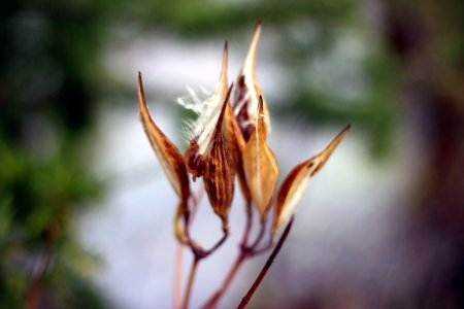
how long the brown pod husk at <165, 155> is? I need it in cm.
7.6 cm

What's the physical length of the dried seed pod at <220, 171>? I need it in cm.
6.4 cm

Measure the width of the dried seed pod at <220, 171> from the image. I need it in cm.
1.3 cm

